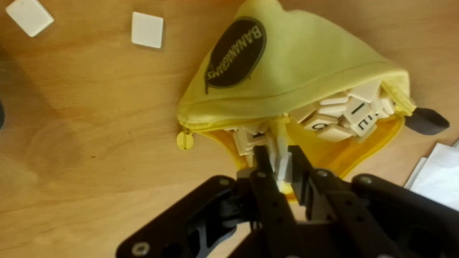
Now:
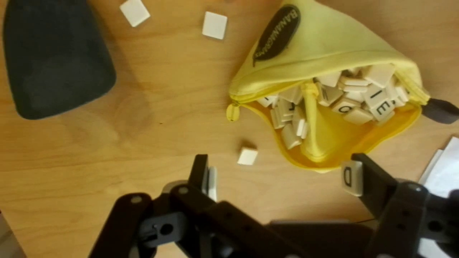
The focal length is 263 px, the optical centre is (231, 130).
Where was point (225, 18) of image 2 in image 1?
[160, 20]
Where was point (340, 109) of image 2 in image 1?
[314, 127]
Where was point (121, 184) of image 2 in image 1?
[53, 232]
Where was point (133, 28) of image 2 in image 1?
[33, 38]
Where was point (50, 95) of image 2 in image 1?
out of view
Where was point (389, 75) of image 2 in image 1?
[375, 87]
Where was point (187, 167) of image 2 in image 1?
[136, 204]
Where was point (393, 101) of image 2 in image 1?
[376, 114]
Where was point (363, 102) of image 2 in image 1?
[341, 117]
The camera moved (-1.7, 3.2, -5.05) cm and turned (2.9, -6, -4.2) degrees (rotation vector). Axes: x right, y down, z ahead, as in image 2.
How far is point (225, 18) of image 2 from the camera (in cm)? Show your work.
Match in image 1: (160, 20)
Lens distortion: small
Corrected for the turn = (160, 20) rotated by (-2.9, 6, 4.2) degrees = (197, 34)
Parallax in x = 197 - 225 = -28 px
Pixels from centre = 197 - 231 = -34 px
Depth = (focal length * move right - pixels from centre * move ahead) / parallax = (263 * (-1.7) - (-34) * (-5.05)) / (-28) = (-447.1 - 171.7) / (-28) = -618.8 / (-28) = 22.1 cm
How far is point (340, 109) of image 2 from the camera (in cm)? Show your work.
Match in image 1: (314, 127)
Lens distortion: small
Corrected for the turn = (314, 127) rotated by (-2.9, 6, 4.2) degrees = (345, 148)
Parallax in y = 148 - 109 = 39 px
Pixels from centre = 148 - 130 = 18 px
Depth = (focal length * move down - pixels from centre * move ahead) / parallax = (263 * 3.2 - 18 * (-5.05)) / 39 = (841.6 - (-90.9)) / 39 = 932.5 / 39 = 23.9 cm
